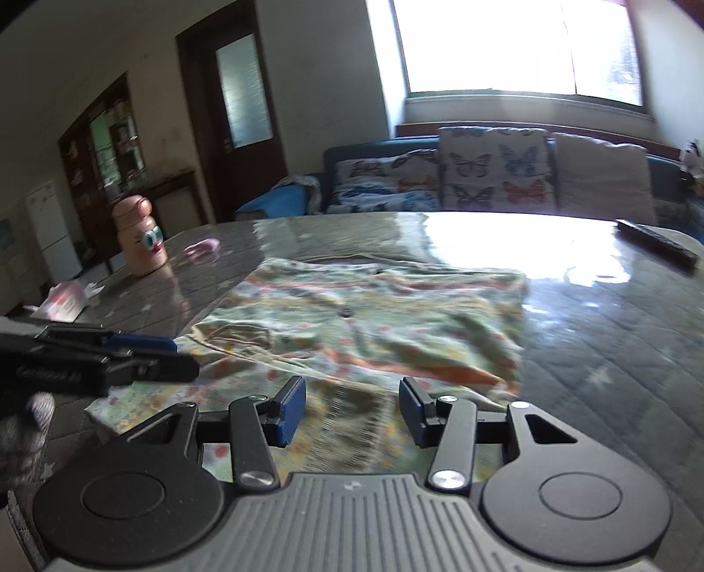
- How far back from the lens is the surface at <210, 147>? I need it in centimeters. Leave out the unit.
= 240.4
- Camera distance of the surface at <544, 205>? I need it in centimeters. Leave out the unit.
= 139.9
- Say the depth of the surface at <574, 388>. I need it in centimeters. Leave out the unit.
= 18.5
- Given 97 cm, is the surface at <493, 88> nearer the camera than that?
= No
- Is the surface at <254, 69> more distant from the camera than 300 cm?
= No
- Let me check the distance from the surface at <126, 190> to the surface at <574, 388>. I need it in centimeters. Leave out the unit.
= 322.2
